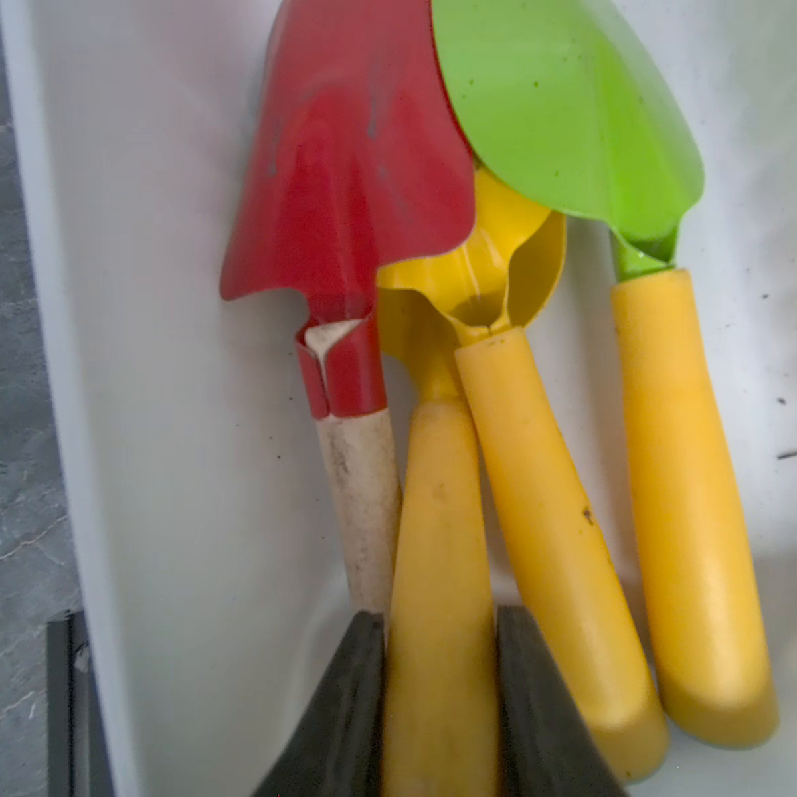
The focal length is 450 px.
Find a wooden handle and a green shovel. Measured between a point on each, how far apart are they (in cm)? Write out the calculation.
Wooden handle: at (688, 513), depth ≈ 10.0 cm
Green shovel: at (568, 114), depth ≈ 10.0 cm
Gap across the image ≈ 8.8 cm
Depth gap = 10.0 - 10.0 = 0.0 cm
Distance = √(gap across the image² + depth gap²) = √(8.8² + 0.0²) = 8.8 cm
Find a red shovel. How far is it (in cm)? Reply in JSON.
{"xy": [360, 170], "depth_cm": 10.0}
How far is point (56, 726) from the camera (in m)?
0.142
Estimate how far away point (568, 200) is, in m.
0.100
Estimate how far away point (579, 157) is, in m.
0.100
